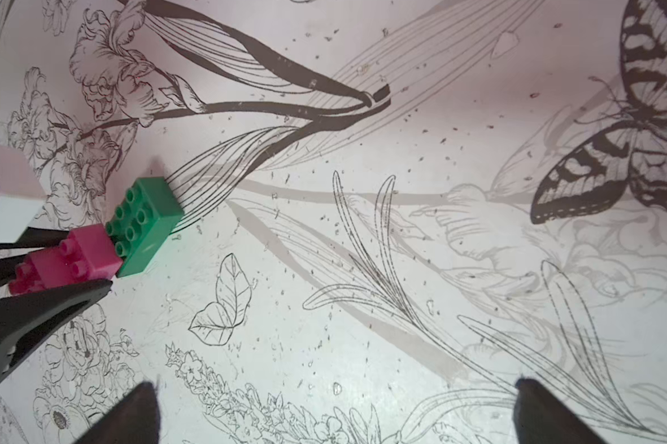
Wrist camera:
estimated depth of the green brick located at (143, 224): 24.2 centimeters
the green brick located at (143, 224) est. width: 3.5 centimeters
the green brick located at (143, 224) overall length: 5.4 centimeters
